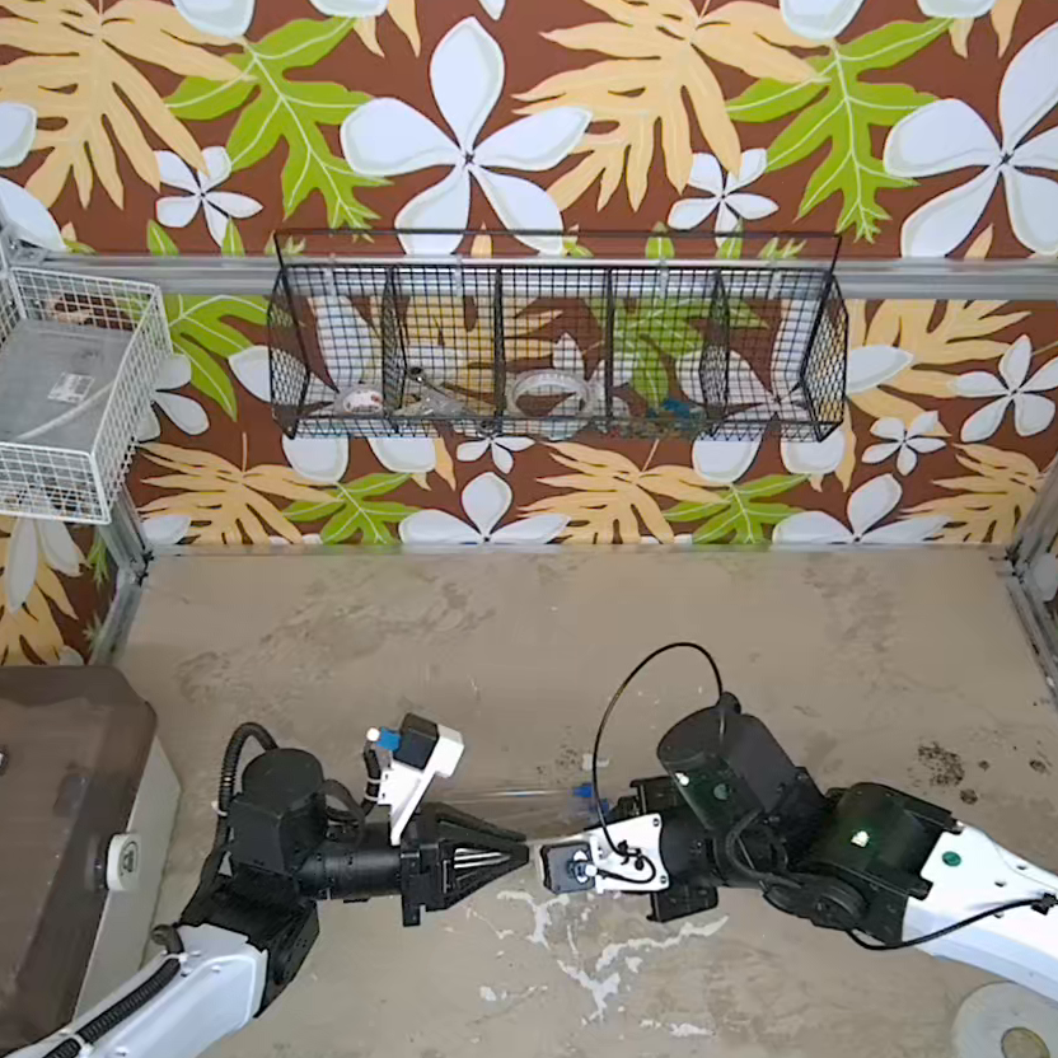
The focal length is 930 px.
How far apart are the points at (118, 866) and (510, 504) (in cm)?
65.2
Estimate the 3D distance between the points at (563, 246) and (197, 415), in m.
0.476
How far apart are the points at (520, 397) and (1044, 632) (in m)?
0.746
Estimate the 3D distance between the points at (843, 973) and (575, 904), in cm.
26.2
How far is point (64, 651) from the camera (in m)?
1.108
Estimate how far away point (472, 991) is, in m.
0.874
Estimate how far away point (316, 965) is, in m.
0.887
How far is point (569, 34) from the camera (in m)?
0.788
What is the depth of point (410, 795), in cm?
69.9
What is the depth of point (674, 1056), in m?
0.837
